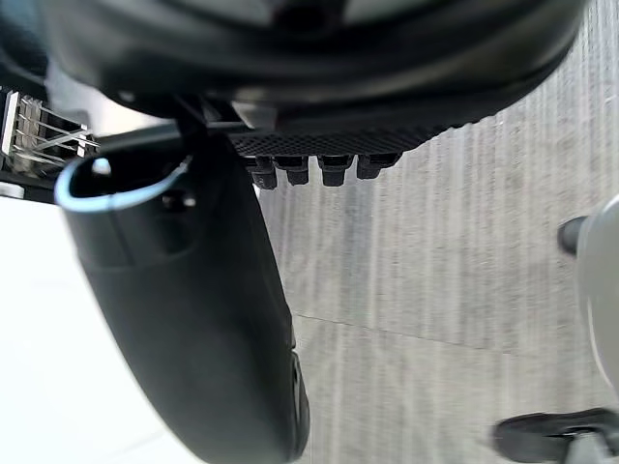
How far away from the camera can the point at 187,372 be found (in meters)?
0.060

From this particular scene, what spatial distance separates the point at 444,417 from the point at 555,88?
2.106 feet

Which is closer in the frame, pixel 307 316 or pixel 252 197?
pixel 252 197

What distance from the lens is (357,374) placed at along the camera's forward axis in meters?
0.638

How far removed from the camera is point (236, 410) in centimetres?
6.7

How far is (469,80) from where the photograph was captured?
49mm

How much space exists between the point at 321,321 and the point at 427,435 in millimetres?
303

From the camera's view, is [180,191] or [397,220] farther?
[397,220]

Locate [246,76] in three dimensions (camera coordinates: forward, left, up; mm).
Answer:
(47, 11, 25)

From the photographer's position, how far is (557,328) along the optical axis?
490mm

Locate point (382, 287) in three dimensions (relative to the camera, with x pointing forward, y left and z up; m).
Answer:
(0.632, -0.149, -0.115)

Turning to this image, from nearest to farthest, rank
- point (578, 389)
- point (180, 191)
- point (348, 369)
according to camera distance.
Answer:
point (180, 191) < point (578, 389) < point (348, 369)

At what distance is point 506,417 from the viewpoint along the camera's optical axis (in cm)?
50.8

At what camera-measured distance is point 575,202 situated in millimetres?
495

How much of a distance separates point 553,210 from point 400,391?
17.49 inches

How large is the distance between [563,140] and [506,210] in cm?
15.0

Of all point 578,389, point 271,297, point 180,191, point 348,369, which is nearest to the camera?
point 180,191

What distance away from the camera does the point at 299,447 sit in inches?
3.30

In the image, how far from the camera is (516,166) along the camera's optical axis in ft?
1.782

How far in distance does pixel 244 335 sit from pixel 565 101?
701 millimetres

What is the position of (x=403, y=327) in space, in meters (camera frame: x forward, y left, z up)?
(0.603, -0.186, -0.192)

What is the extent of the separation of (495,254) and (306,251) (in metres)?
0.407
